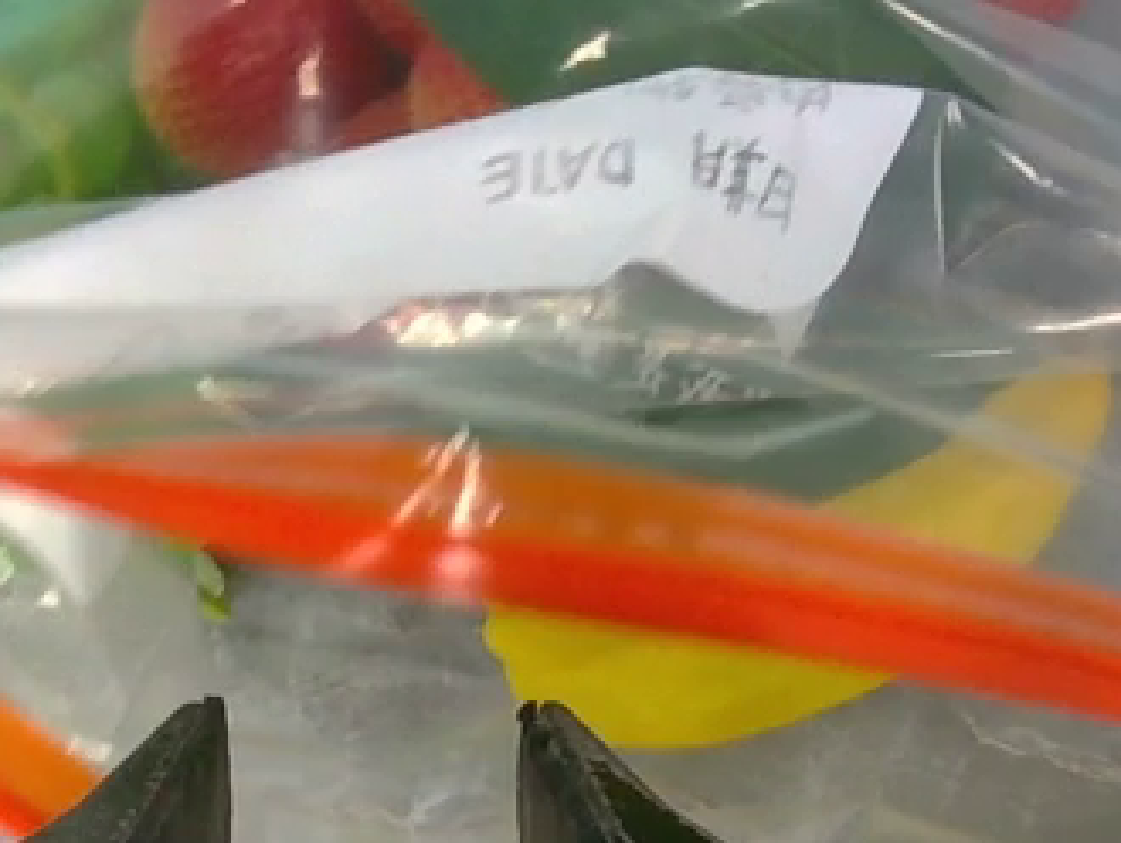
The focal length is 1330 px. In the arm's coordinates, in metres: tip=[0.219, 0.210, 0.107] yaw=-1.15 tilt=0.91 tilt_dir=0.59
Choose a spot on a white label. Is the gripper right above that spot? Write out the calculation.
White label: pixel (732, 181)
Where the gripper would land: (490, 662)
Offset right in the image ~ 0.039 m
Offset up in the image ~ 0.050 m
Image right, in the arm's axes = (cos(yaw), sin(yaw)) = (cos(-1.15), sin(-1.15)) = (0.408, -0.913)
Image up, in the arm's axes = (-sin(yaw), cos(yaw)) = (0.913, 0.408)
Move = offset right * image right + offset up * image up = 0.039 * (0.408, -0.913) + 0.050 * (0.913, 0.408) = (0.062, -0.015) m
Target = tip + move = (0.219, 0.210) + (0.062, -0.015) = (0.281, 0.195) m
Length of the move = sqrt(0.062**2 + (-0.015)**2) = 0.064 m
Lined up (within 0.02 m)? 0.064 >= 0.02, so no
